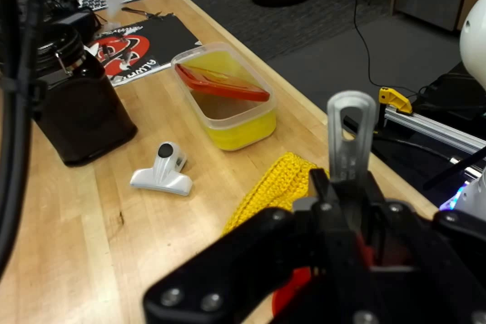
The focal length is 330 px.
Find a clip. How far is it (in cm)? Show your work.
Pixel: (165, 171)
Opposite edges: (159, 190), (167, 142)
Apparent span = sqrt((167 - 159)**2 + (190 - 142)**2) = 49 px
True span ~ 6.8 cm
Distance = focal length * true span / apparent span = 330 * 6.8 / 49 = 45.8 cm
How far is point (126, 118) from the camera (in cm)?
54.6
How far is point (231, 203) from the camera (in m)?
0.439
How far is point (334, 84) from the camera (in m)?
2.380
